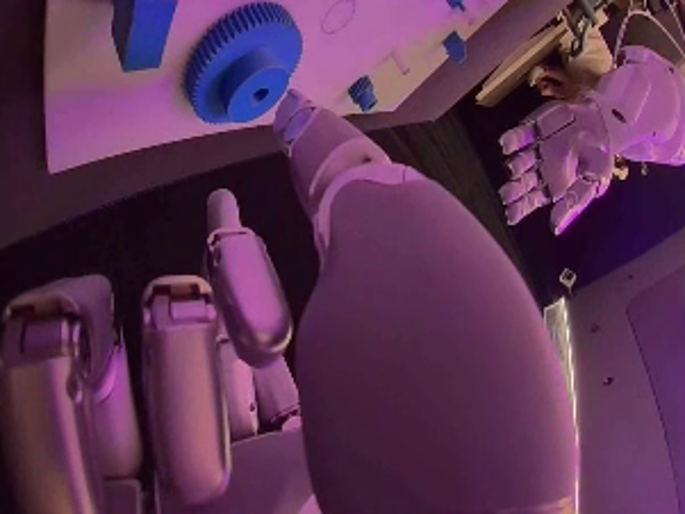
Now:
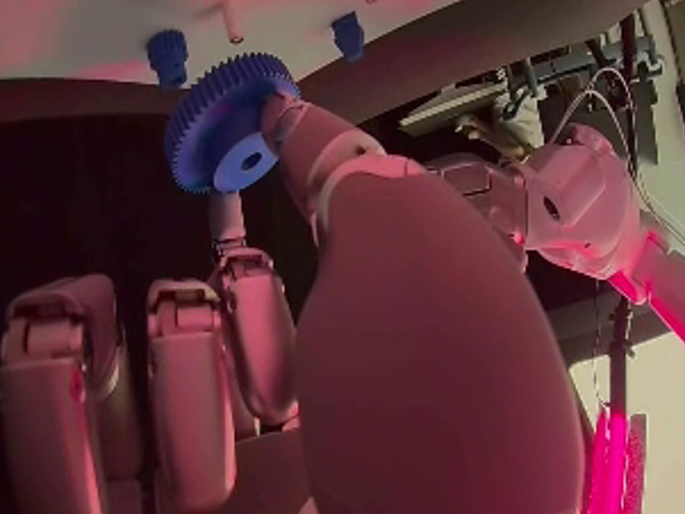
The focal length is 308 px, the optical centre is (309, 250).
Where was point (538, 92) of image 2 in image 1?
[597, 18]
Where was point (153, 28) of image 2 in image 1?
[353, 76]
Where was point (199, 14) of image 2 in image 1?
[377, 62]
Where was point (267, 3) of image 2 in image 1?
[411, 44]
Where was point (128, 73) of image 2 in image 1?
[329, 110]
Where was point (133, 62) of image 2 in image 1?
[335, 101]
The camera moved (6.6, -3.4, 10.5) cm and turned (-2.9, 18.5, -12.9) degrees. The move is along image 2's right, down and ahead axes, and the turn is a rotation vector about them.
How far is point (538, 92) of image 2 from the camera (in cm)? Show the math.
Same point in image 1: (597, 18)
Lens distortion: too large to triangulate
Estimated depth: about 96.4 cm
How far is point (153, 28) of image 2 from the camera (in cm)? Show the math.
Same point in image 1: (353, 76)
Lens distortion: too large to triangulate
Estimated depth: about 12.9 cm
